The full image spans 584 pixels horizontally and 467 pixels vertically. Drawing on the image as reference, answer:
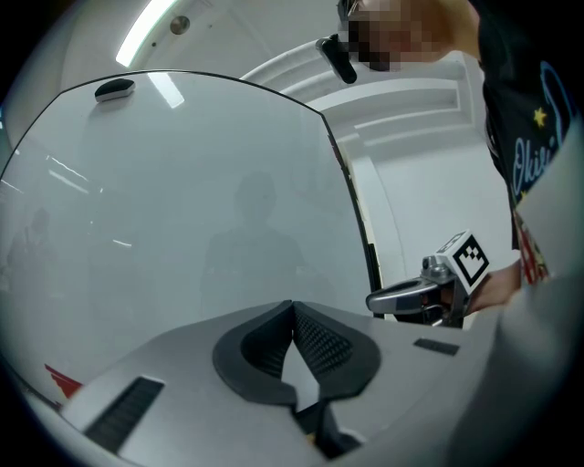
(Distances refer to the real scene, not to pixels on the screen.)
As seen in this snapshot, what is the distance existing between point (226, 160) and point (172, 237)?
0.533 ft

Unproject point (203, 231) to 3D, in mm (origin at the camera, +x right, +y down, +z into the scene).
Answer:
(-125, -3, 176)

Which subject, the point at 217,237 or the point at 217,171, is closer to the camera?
the point at 217,237

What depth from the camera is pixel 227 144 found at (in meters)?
0.23

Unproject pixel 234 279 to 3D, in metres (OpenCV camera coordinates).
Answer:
(-0.081, 0.065, 0.179)

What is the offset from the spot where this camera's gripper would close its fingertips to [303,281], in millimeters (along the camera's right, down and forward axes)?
(12, 30, 121)

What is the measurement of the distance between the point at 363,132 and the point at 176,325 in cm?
114.3

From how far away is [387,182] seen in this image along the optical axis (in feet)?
2.02

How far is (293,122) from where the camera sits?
35.6cm

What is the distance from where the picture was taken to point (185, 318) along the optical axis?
0.13 metres

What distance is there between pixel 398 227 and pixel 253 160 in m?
0.68

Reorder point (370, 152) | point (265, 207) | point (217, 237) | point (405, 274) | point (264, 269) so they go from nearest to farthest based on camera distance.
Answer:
point (217, 237), point (264, 269), point (265, 207), point (405, 274), point (370, 152)

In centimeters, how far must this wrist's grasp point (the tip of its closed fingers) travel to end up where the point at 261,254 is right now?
11.5

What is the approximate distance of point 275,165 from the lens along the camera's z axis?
0.27 m

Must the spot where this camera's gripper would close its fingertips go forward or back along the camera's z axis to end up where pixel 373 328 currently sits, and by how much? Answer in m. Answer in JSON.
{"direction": "back", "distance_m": 0.055}

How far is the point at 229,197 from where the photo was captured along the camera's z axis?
0.21 metres

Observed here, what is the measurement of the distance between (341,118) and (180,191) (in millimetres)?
1070

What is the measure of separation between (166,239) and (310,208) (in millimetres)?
257

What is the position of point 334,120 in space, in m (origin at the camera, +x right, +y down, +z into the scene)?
(0.296, -0.788, 0.779)

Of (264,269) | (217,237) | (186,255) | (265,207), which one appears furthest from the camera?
(265,207)

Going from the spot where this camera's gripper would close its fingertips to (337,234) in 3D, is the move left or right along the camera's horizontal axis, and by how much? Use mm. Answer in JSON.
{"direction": "right", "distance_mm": 94}

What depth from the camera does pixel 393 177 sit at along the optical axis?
0.60 meters

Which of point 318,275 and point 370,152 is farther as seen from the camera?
point 370,152

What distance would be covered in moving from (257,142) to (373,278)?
433 mm

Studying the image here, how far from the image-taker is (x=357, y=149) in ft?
2.19

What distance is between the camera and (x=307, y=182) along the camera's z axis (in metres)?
0.30

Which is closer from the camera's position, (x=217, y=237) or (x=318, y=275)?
(x=217, y=237)
